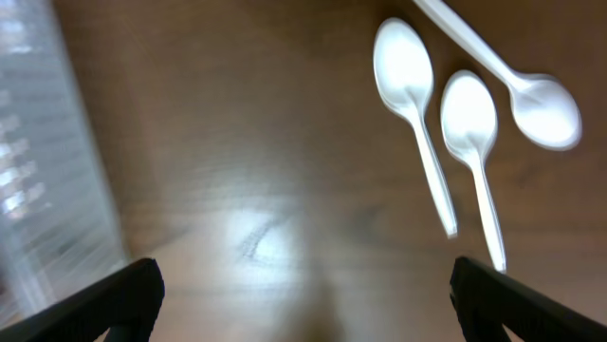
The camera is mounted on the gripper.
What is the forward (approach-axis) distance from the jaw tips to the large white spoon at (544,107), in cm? Something like 14.4 centimetres.
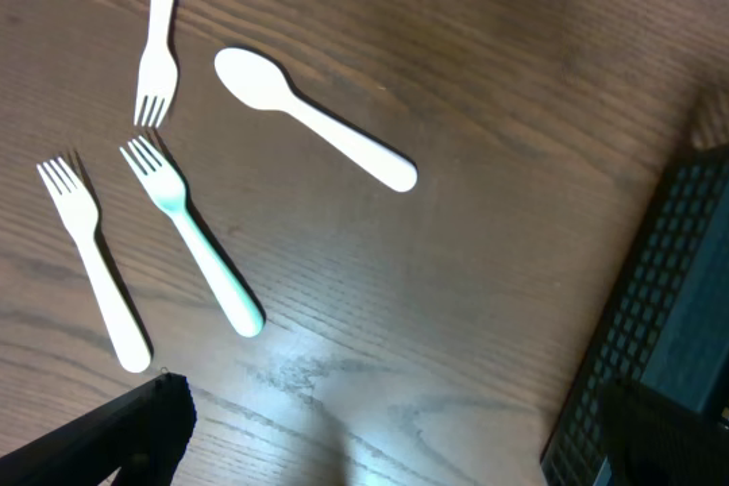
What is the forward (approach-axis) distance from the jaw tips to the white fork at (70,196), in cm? Something like 22.4 centimetres.
